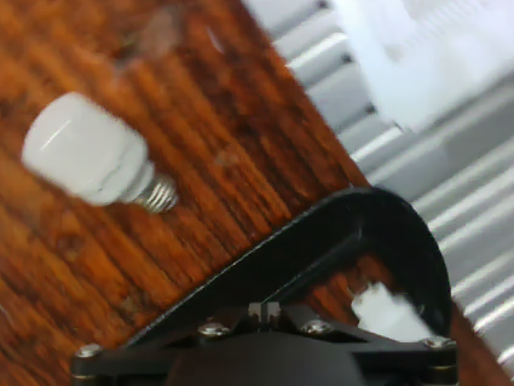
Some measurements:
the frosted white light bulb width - 1.9 in
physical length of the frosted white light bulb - 3.9 in
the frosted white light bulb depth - 11.9 in
